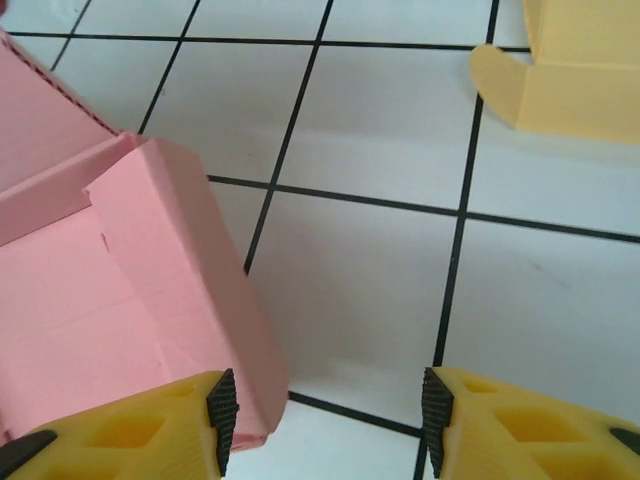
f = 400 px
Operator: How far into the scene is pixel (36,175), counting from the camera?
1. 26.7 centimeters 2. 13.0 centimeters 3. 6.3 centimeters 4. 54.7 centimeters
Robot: 2. 13.0 centimeters
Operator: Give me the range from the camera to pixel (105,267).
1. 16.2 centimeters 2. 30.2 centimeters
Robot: 1. 16.2 centimeters
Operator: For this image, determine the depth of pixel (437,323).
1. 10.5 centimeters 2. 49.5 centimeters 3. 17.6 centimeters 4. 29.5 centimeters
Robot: 3. 17.6 centimeters
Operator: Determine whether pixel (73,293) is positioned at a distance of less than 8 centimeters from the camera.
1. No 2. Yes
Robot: 1. No
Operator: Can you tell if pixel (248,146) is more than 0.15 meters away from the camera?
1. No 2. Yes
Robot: 2. Yes
